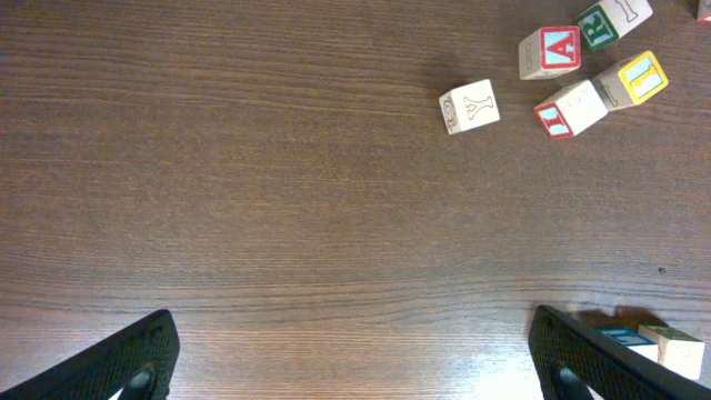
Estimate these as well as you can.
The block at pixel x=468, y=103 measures 4 cm across.
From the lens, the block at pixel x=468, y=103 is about 26 cm away.
